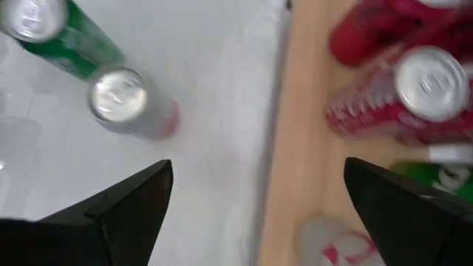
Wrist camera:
fingers -> the silver-and-pink can at <121, 100>: lateral, vertical, depth?
A) left by 11.3 centimeters / up by 0.9 centimeters / forward by 11.5 centimeters B) right by 11.3 centimeters / up by 0.9 centimeters / forward by 11.5 centimeters
A) left by 11.3 centimeters / up by 0.9 centimeters / forward by 11.5 centimeters
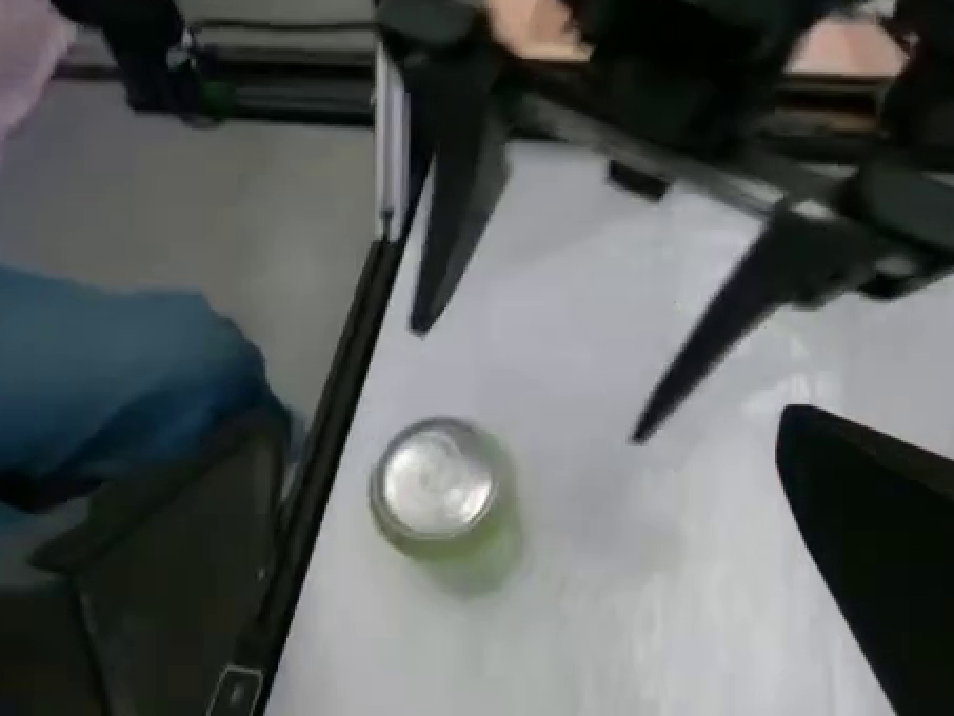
fingers -> the can: lateral, vertical, depth?
A) left by 2.2 centimeters / down by 11.0 centimeters / forward by 15.2 centimeters B) left by 2.2 centimeters / up by 11.0 centimeters / forward by 15.2 centimeters C) right by 2.2 centimeters / up by 11.0 centimeters / forward by 15.2 centimeters D) right by 2.2 centimeters / down by 11.0 centimeters / forward by 15.2 centimeters
A) left by 2.2 centimeters / down by 11.0 centimeters / forward by 15.2 centimeters
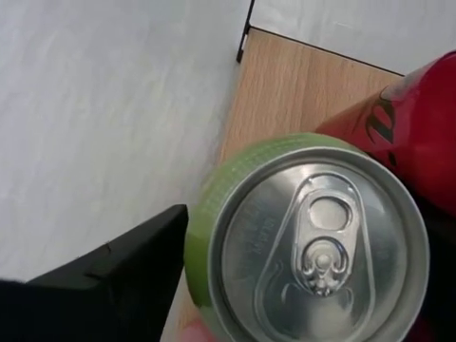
fingers -> the red cola can at <451, 134>: lateral, vertical, depth?
A) left by 4.3 centimeters / up by 3.5 centimeters / back by 1.1 centimeters B) right by 4.3 centimeters / down by 3.5 centimeters / back by 1.1 centimeters C) right by 4.3 centimeters / up by 3.5 centimeters / back by 1.1 centimeters D) left by 4.3 centimeters / down by 3.5 centimeters / back by 1.1 centimeters
C) right by 4.3 centimeters / up by 3.5 centimeters / back by 1.1 centimeters
